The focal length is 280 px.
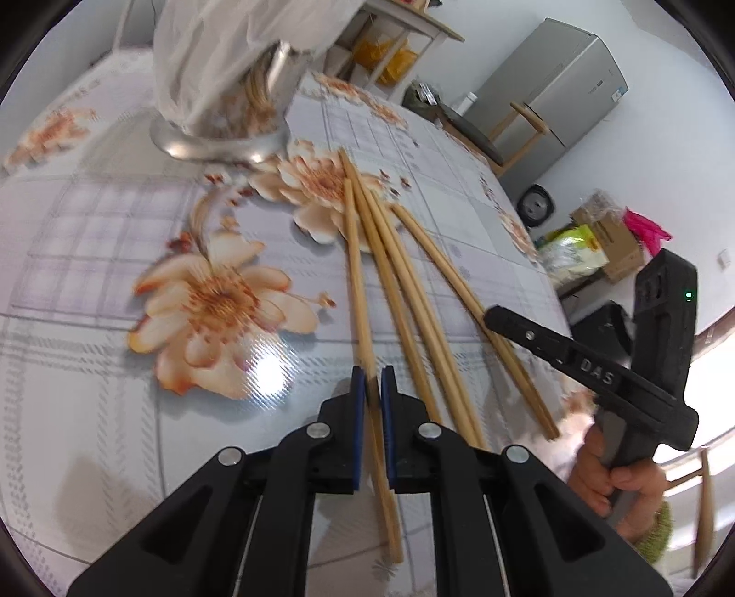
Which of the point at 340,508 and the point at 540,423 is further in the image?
the point at 540,423

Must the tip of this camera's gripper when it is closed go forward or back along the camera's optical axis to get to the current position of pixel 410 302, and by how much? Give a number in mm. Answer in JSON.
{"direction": "forward", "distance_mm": 40}

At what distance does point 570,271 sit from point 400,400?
1532mm

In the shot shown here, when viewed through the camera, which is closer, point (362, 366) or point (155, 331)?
point (155, 331)

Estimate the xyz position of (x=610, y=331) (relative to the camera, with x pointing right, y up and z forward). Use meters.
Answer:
(1.209, -0.112, 1.016)

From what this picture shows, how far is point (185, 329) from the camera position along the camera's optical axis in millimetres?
99

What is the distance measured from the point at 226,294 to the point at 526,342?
176 mm

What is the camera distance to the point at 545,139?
1.44m

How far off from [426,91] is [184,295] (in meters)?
2.07

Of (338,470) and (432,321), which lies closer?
(338,470)

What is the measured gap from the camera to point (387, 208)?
211 mm

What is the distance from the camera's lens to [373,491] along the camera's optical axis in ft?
0.34

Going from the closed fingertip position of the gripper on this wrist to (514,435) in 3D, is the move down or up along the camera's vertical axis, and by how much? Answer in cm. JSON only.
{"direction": "down", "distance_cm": 5.2}

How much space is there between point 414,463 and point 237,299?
0.10m

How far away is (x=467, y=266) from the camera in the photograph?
231 mm

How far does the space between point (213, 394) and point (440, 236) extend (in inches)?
8.12

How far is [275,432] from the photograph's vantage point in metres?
0.10

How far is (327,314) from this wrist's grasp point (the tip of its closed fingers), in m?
0.04

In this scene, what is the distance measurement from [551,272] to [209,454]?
1583mm

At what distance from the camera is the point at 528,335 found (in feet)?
0.53

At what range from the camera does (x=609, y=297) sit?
1.28m

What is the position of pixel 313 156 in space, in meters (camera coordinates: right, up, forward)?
(-0.044, 0.123, 0.200)

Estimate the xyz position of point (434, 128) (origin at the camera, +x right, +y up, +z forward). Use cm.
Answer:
(12.0, 32.8, 42.6)

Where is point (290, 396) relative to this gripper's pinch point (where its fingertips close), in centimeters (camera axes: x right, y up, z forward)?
(-3.1, -0.1, -2.1)

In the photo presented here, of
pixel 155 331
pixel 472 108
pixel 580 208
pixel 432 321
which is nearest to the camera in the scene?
pixel 155 331

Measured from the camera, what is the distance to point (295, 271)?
0.460ft

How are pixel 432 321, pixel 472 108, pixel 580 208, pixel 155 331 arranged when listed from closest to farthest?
pixel 155 331
pixel 432 321
pixel 580 208
pixel 472 108
